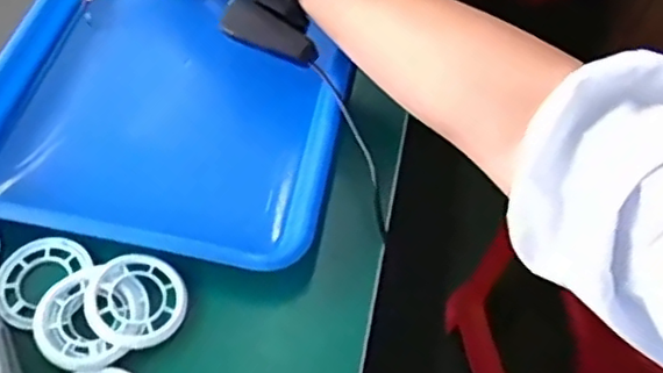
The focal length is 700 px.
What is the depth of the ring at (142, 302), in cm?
40.6
